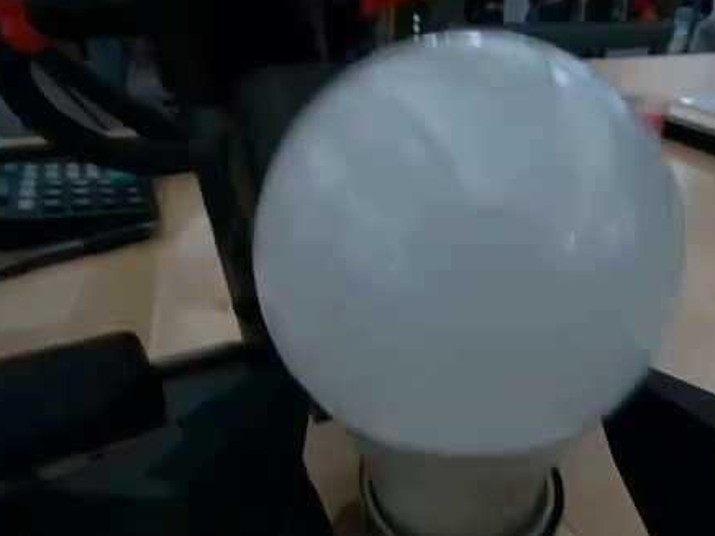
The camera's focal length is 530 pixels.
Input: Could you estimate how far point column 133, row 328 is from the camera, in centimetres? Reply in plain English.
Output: The range from the camera to point column 133, row 328 is 29.2 cm.
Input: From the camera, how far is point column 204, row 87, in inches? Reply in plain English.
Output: Point column 204, row 87 is at a depth of 6.4 in.
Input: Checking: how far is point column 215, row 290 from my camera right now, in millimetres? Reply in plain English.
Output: The range from the camera to point column 215, row 290 is 321 mm.
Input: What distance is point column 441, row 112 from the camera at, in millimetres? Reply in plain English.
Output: From where the picture was taken, point column 441, row 112 is about 66 mm away.
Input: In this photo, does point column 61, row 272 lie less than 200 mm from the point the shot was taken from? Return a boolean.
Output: False
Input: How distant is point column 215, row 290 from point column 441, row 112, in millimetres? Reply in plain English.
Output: The real-world distance between point column 441, row 112 and point column 215, row 290 is approximately 274 mm.
